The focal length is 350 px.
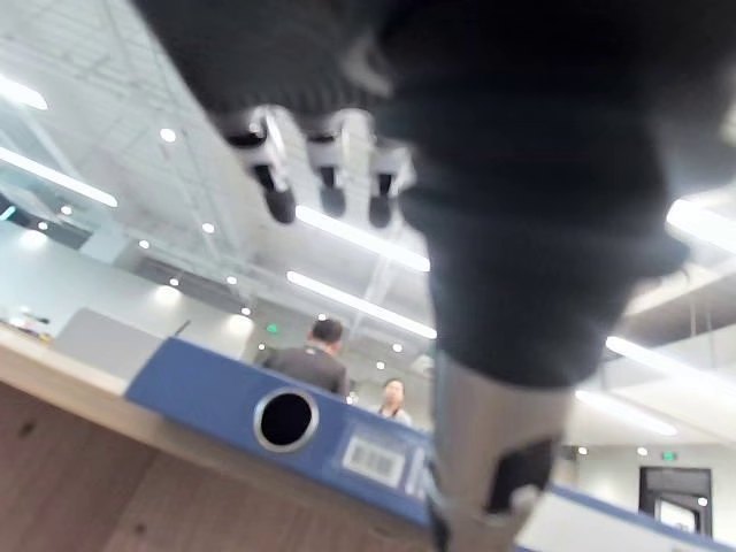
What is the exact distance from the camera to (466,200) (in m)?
0.049

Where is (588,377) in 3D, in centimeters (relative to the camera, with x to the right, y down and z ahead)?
(3.7, 1.6, 6.0)

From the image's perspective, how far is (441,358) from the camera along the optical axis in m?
0.062

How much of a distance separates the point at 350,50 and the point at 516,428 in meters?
0.065

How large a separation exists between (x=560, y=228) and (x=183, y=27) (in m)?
0.063

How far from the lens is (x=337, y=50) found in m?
0.049

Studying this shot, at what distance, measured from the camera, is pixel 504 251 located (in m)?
0.049

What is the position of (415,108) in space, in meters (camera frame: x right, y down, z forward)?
(0.005, -0.024, 0.047)

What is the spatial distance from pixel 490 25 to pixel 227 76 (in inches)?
1.78

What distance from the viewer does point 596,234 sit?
0.153 ft

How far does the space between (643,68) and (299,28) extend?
42 millimetres

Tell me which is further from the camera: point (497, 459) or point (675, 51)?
point (497, 459)

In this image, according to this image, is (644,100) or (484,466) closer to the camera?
(644,100)

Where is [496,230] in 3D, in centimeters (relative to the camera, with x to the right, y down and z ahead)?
(1.7, -0.8, 4.8)

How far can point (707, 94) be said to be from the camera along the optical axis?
0.126 ft

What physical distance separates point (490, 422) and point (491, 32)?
0.057 m

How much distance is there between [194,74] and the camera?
0.203ft

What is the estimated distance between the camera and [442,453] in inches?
2.55

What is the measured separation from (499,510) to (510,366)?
0.034 meters

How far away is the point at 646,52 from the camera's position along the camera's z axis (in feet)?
0.129
